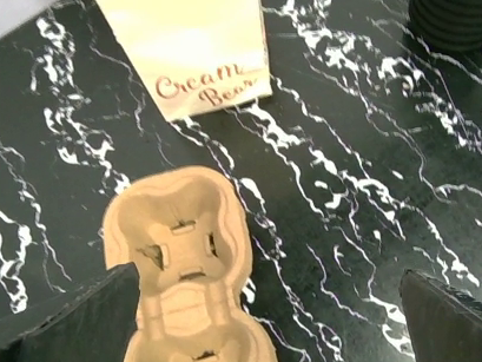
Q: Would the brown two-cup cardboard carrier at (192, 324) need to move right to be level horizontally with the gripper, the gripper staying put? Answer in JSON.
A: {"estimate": true}
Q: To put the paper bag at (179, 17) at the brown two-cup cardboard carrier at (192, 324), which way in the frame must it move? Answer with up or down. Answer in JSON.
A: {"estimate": "down"}
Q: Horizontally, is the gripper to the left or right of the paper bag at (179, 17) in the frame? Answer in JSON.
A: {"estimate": "right"}
